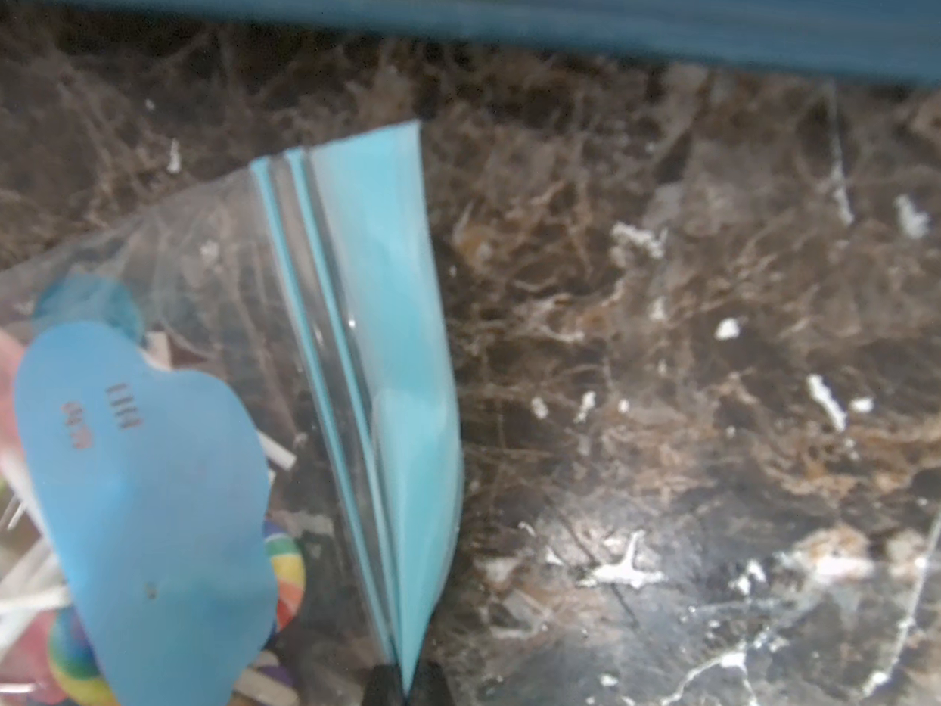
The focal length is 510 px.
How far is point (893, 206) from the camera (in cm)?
7.5
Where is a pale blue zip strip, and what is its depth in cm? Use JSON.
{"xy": [259, 164], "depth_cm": 7.7}
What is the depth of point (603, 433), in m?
0.085
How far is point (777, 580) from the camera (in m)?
0.089
